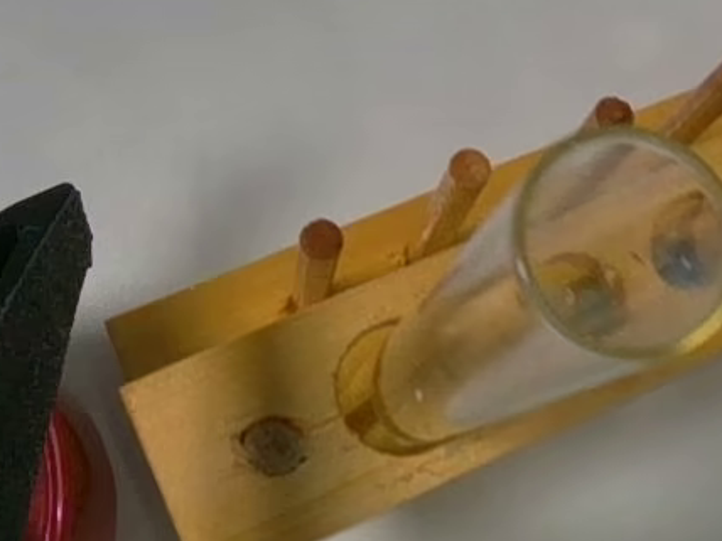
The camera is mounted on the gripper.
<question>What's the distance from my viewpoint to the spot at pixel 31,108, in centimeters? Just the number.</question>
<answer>27.3</answer>
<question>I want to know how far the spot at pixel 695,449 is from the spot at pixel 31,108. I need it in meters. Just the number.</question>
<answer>0.184</answer>
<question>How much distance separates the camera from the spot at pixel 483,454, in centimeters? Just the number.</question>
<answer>17.3</answer>
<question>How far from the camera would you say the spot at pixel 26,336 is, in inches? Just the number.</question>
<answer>4.1</answer>
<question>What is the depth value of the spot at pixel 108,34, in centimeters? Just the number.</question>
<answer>27.9</answer>
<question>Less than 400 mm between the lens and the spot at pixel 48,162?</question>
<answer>yes</answer>
